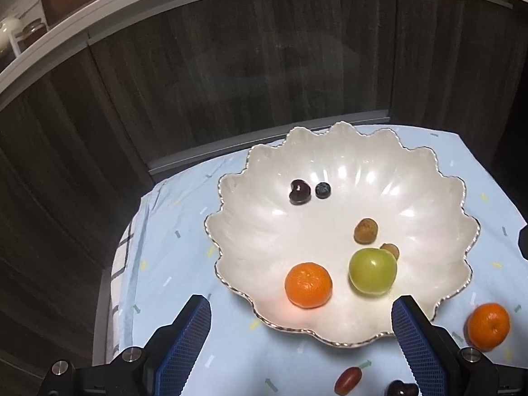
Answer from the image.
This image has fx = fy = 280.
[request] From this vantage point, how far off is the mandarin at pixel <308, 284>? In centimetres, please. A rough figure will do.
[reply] 26 centimetres
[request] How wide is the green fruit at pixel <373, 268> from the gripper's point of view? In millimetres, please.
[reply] 47 millimetres
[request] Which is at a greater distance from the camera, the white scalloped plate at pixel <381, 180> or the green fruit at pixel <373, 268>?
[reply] the white scalloped plate
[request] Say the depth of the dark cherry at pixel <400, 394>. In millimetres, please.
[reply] 200 millimetres
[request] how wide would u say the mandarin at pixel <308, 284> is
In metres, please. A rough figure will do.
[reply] 0.05 metres
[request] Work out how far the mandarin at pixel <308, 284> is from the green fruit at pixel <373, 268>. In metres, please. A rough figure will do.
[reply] 0.06 metres
